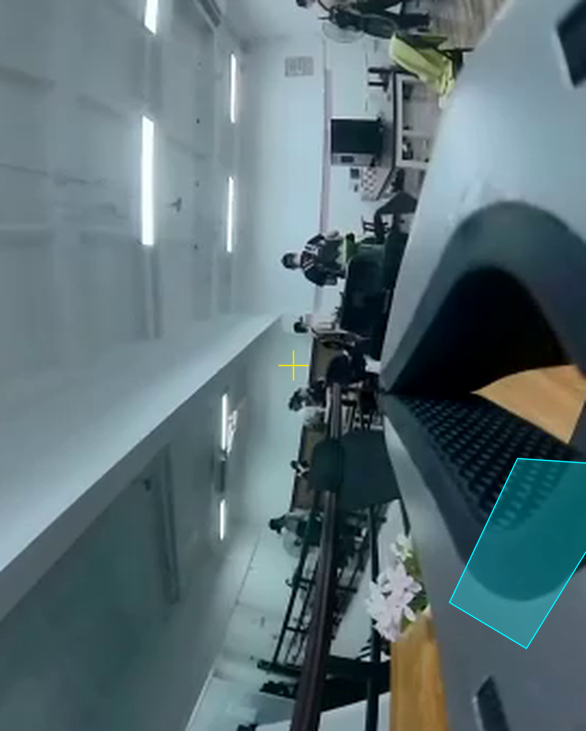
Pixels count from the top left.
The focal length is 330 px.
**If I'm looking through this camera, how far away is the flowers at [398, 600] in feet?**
1.8 feet from the camera.

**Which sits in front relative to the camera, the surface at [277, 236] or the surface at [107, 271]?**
The surface at [107, 271] is nearer the lens.

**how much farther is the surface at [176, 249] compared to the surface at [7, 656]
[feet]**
Depth difference is 10.3 feet.

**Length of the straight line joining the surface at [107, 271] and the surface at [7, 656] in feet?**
Estimated: 13.7 feet.

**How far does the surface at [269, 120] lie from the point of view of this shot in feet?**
Roughly 16.5 feet from the viewpoint.

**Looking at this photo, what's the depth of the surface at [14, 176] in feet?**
Depth: 6.5 feet.

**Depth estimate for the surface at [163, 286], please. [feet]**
14.2 feet.

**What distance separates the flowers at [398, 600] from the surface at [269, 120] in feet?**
My estimate is 21.4 feet.

